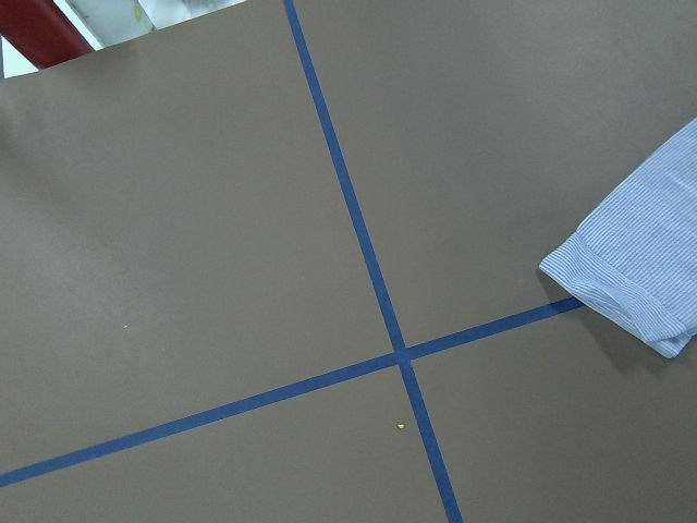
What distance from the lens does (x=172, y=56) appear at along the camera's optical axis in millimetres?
524

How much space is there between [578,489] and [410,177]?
0.278m

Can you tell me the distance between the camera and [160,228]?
46.6 cm

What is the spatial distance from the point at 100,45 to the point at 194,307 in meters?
0.385

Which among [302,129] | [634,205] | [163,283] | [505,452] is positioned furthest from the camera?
[302,129]

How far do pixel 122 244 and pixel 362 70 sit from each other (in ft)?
0.918

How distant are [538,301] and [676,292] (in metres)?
0.100

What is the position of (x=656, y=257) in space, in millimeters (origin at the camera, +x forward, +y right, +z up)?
(395, 240, 5)

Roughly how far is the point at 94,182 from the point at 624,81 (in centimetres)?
50.2

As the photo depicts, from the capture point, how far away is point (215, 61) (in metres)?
0.516

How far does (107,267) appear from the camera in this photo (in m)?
0.461

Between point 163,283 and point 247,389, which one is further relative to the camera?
point 163,283

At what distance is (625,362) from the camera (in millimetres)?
383

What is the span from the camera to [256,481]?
1.282 feet

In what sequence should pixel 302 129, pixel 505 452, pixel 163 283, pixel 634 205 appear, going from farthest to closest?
1. pixel 302 129
2. pixel 163 283
3. pixel 634 205
4. pixel 505 452

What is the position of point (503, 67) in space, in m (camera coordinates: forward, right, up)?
(0.472, 0.144, 0.184)

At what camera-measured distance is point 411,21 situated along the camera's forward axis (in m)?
0.500

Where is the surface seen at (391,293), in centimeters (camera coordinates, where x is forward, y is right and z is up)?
(42.1, 3.5, -2.4)

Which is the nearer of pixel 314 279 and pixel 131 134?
pixel 314 279

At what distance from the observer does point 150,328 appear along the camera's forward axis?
1.438ft

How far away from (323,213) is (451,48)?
0.669ft

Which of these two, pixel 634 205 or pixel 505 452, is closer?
pixel 505 452

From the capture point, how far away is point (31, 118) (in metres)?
0.524
